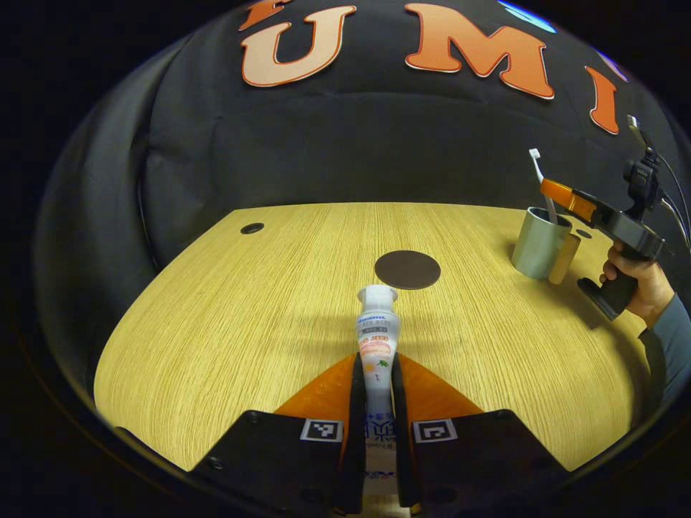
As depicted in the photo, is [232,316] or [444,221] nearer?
[232,316]

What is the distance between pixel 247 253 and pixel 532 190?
702 mm

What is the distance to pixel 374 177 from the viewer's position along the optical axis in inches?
19.59

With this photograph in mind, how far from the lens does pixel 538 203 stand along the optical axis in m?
0.446

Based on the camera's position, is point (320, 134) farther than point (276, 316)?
Yes

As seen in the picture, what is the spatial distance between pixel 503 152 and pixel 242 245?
638mm

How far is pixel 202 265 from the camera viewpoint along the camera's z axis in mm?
417

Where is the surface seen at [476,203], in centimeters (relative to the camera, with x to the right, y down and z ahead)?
(32.2, -16.2, 49.6)

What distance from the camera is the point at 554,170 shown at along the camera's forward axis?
0.363 metres

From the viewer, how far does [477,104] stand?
32.7cm

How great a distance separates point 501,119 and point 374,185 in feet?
1.189

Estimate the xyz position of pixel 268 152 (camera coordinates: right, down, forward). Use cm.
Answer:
(-19.4, -28.8, 48.2)

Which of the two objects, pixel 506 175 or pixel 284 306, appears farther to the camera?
pixel 506 175

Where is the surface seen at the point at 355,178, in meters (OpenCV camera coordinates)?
(0.018, -0.214, 0.506)

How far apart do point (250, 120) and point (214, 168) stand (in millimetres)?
185

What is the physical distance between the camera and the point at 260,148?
47.5cm

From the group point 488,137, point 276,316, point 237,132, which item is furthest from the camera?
point 237,132

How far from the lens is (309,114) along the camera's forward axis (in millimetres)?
408

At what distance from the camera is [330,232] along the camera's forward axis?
1.512 ft

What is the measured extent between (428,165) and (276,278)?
1.358 ft

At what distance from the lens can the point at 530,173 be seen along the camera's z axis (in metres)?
0.404

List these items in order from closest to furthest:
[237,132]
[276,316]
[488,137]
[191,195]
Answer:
[276,316] → [488,137] → [237,132] → [191,195]

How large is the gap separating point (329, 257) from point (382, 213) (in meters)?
0.202
